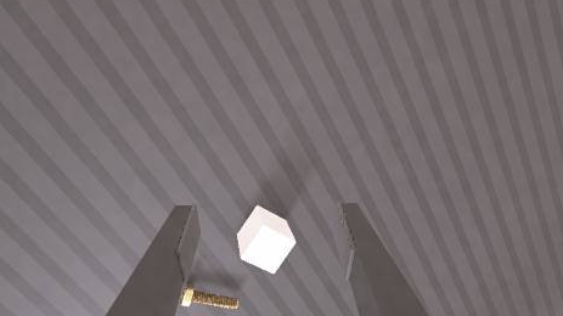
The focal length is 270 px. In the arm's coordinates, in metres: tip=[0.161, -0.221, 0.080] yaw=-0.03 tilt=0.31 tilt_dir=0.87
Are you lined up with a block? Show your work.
Block: pixel (265, 240)
Going straight down, the gripper lands at: (242, 151)
Offset right in the picture ≈ 0.011 m
Offset up in the picture ≈ -0.059 m
Picture right, in the arm's axes = (cos(yaw), sin(yaw)) = (cos(-0.03), sin(-0.03)) = (1.000, -0.030)
Picture up, in the arm's axes = (-sin(yaw), cos(yaw)) = (0.030, 1.000)
Move = offset right * picture right + offset up * picture up = 0.011 * (1.000, -0.030) + (-0.059) * (0.030, 1.000) = (0.009, -0.059) m
Goal = tip + move = (0.161, -0.221) + (0.009, -0.059) = (0.170, -0.280) m
Length of the move = sqrt(0.009^2 + (-0.059)^2) = 0.060 m
Lined up (within 0.02 m)? 0.060 >= 0.02, so no
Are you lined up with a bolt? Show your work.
Bolt: pixel (206, 298)
Going straight down, the gripper lands at: (242, 151)
Offset right in the picture ≈ -0.035 m
Offset up in the picture ≈ -0.118 m
Picture right, in the arm's axes = (cos(yaw), sin(yaw)) = (cos(-0.03), sin(-0.03)) = (1.000, -0.030)
Picture up, in the arm's axes = (-sin(yaw), cos(yaw)) = (0.030, 1.000)
Move = offset right * picture right + offset up * picture up = -0.035 * (1.000, -0.030) + (-0.118) * (0.030, 1.000) = (-0.039, -0.117) m
Goal = tip + move = (0.161, -0.221) + (-0.039, -0.117) = (0.122, -0.338) m
Length of the move = sqrt((-0.039)^2 + (-0.117)^2) = 0.123 m
Lined up (within 0.02 m)? 0.123 >= 0.02, so no
